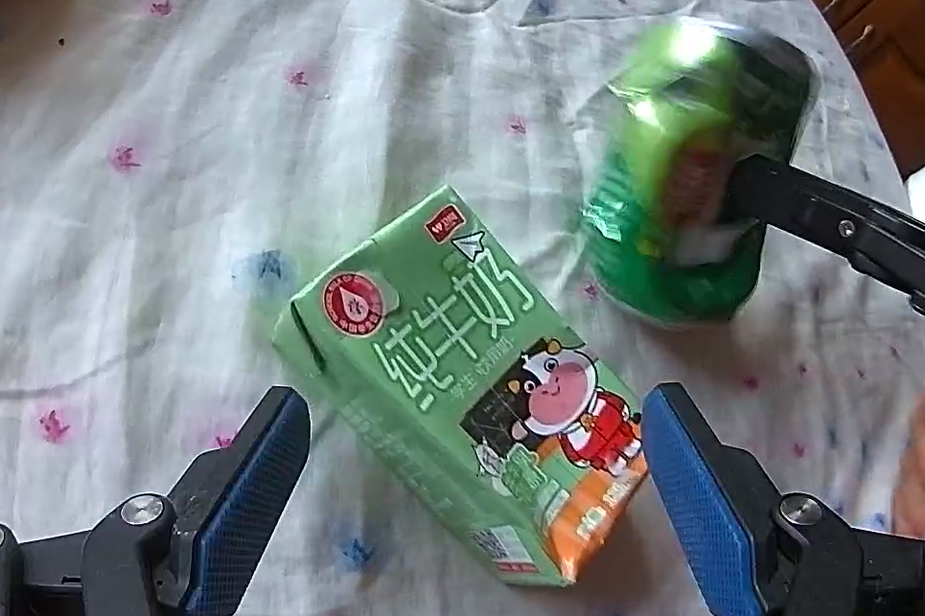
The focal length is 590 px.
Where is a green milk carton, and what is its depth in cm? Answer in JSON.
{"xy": [442, 356], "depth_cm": 12.2}
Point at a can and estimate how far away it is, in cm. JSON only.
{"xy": [703, 93], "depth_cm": 14.6}
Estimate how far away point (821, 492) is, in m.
0.188
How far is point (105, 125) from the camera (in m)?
0.137
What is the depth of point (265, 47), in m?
0.171
